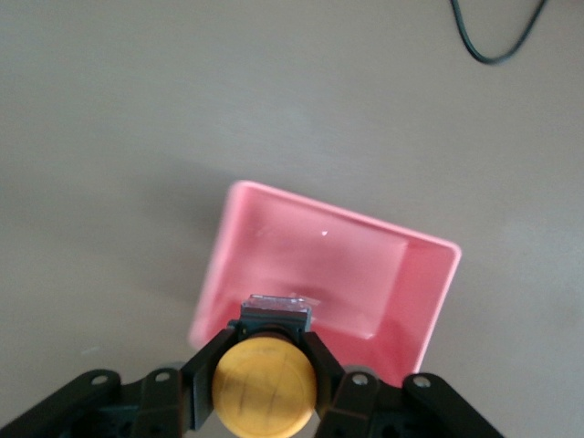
I wonder if the tray located at <420, 301> is further away from the camera than the point at <552, 186>. Format: JSON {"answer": false}
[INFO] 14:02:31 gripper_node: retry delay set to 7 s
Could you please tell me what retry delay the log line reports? The log line reports a retry delay of 7 s.
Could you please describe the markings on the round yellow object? Faint, dark, thin lines
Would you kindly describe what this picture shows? A black gripper with a round yellow object between its arms is over a pink rectangular tray on a plain grey surface, with part of a dark cord nearby.
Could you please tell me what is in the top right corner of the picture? It is a dark, curved cable or cord.
